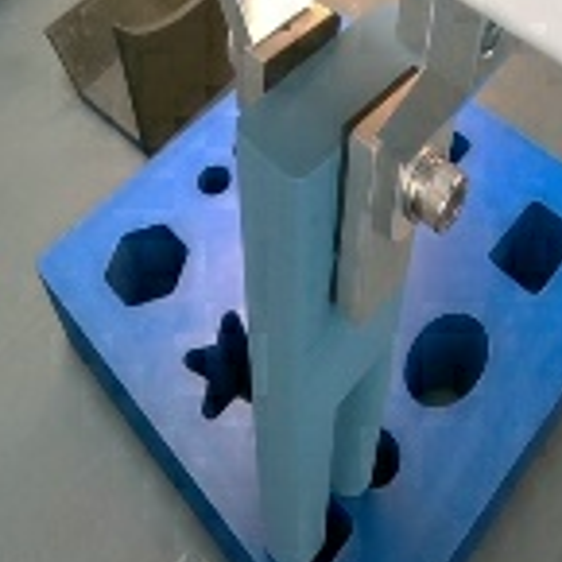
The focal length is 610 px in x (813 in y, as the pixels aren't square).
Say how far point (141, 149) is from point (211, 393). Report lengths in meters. About 0.200 meters
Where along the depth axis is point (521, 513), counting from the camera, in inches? About 11.2 inches
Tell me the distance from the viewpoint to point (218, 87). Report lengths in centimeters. About 46.4 centimeters
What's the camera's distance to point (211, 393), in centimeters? About 28.0 centimeters
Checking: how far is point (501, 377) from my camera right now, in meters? About 0.267 meters
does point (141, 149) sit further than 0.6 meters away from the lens No
